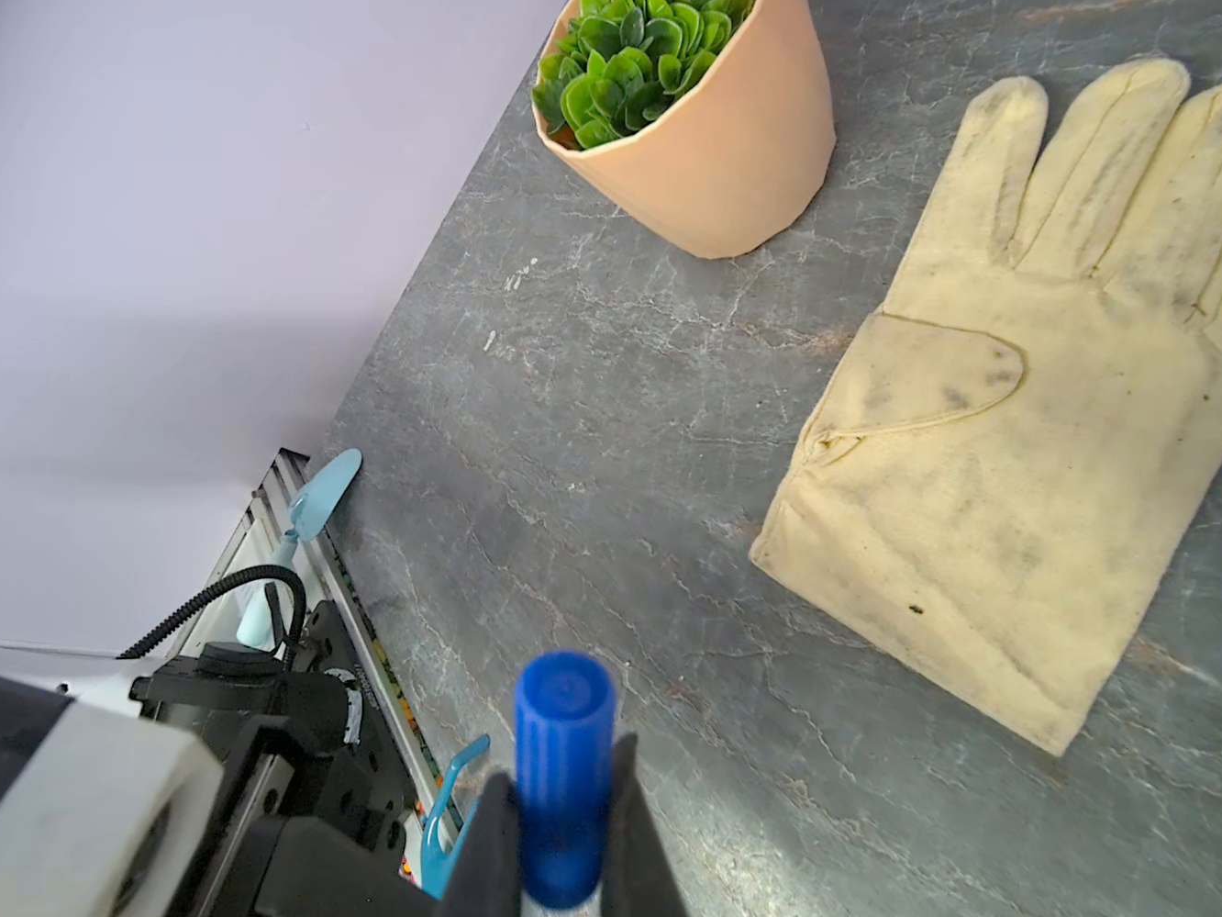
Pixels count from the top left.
Operator: If the wrist camera rolled 180 degrees about its lens axis, on which side of the blue cap at [566, 703] would the glove appear, right or left?
(1) left
(2) right
Robot: 1
Operator: Poking the glove so it moves toward the image's vertical centre line: right or left side?
(1) right
(2) left
Robot: 1
Operator: Which one is the better candidate to cover up the other by being placed over it, the glove or the blue cap at [566, 703]?
(1) the glove
(2) the blue cap
Robot: 1
Operator: Suppose both were swapped for identical balls at the same spots. Which ball would appear tinier, the blue cap at [566, 703] or the glove?
(1) the blue cap
(2) the glove
Robot: 2
Operator: Ranked by vertical place in the image, with rank 1 nearest the top edge, which of the blue cap at [566, 703] or the glove has the lower-numbered rank?
(1) the blue cap
(2) the glove
Robot: 2
